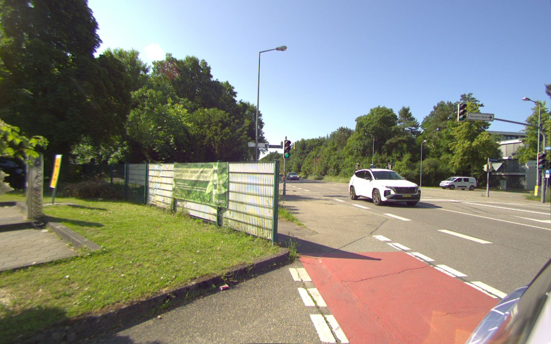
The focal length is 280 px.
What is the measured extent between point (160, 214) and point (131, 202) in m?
3.42

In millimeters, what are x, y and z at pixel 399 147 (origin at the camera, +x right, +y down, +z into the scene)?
(25484, -4103, 57057)

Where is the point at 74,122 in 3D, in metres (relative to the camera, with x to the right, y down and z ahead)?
(-8.90, -1.99, 12.84)

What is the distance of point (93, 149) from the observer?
130ft

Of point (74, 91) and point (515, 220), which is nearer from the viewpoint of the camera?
point (515, 220)

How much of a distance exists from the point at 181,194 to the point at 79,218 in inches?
97.0

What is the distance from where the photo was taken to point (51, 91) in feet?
43.7

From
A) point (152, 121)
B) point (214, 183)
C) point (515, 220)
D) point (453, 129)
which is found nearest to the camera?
point (214, 183)

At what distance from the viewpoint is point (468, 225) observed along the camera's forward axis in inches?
307

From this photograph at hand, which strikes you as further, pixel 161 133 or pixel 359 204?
pixel 161 133

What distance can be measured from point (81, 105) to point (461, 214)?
53.5ft

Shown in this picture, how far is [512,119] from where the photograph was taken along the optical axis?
65.9 ft

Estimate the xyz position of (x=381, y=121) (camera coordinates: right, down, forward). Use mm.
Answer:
(25130, -10256, 65024)

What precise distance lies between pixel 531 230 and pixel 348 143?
210ft

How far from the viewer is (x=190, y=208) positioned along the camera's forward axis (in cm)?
783

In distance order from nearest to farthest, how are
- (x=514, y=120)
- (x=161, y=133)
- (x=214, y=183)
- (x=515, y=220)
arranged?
(x=214, y=183) < (x=515, y=220) < (x=161, y=133) < (x=514, y=120)

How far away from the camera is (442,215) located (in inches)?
370

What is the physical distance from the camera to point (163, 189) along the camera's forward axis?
9.28 meters

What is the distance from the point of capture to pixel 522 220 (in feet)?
28.5

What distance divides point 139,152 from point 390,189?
50.0ft

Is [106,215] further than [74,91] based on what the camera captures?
No

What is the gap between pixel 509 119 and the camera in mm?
20120

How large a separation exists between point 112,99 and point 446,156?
48874mm
